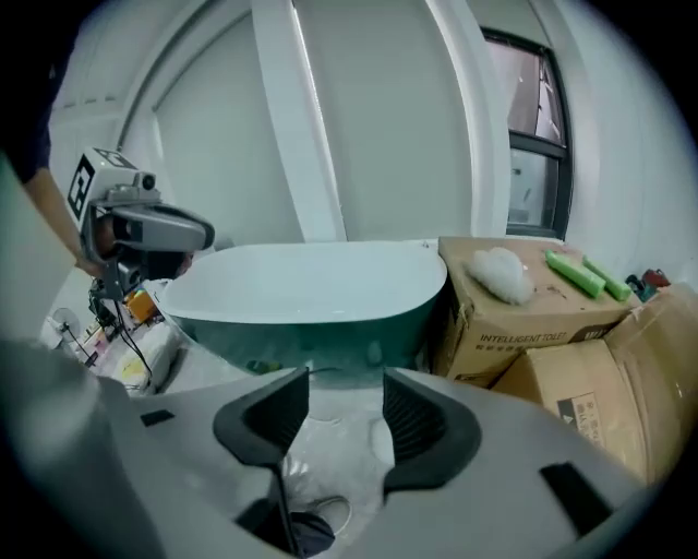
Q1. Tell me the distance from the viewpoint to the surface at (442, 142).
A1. roughly 62.7 cm

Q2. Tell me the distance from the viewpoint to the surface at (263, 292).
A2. roughly 96.6 cm

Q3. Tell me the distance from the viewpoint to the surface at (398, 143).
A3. roughly 68.8 cm

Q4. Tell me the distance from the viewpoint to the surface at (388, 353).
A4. roughly 47.0 cm

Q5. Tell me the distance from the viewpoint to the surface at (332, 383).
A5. roughly 68.9 cm

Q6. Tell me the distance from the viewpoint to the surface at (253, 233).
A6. roughly 115.3 cm

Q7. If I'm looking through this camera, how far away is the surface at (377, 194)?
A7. roughly 86.6 cm

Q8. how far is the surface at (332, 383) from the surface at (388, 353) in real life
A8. roughly 38.7 cm

